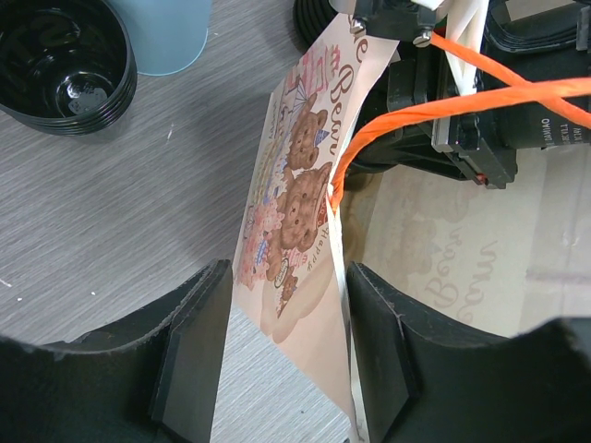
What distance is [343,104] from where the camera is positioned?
189mm

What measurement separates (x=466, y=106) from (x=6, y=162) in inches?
13.89

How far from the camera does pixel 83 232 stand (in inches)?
12.61

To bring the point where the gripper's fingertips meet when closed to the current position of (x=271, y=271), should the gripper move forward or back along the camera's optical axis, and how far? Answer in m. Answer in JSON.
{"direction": "forward", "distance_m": 0.079}

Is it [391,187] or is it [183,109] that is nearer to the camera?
[391,187]

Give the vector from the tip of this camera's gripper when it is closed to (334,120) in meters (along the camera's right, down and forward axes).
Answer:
(0.024, -0.074, 0.047)

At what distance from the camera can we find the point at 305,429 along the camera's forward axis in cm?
38.6

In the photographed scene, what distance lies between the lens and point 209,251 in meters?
0.355

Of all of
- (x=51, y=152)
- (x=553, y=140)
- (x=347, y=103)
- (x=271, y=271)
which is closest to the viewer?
(x=553, y=140)

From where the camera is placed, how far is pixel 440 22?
4.59 inches

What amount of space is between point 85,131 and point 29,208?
0.428ft

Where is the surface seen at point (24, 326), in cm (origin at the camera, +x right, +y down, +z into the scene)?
(-23.2, 8.8, 30.6)

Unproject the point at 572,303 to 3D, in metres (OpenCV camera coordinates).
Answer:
(0.138, 0.040, 0.179)

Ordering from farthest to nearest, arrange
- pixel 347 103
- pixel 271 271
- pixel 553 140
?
pixel 271 271 → pixel 347 103 → pixel 553 140

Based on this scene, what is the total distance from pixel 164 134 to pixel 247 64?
0.362 ft

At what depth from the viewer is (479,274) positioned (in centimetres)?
22.8

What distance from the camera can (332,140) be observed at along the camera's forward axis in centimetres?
19.1

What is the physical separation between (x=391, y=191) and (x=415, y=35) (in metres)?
0.202

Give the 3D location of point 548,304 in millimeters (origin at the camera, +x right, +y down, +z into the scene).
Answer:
(133, 42, 189)

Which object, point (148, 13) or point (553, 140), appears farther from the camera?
point (148, 13)

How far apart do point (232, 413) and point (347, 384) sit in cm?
28.8

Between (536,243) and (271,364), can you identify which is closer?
(536,243)

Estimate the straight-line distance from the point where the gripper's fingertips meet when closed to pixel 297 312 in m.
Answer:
0.035

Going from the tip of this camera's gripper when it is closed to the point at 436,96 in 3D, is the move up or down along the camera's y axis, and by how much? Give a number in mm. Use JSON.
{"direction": "up", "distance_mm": 69}

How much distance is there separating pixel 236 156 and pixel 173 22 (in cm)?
13.3

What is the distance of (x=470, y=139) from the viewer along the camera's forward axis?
143 mm

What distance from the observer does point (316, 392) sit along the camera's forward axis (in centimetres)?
39.1
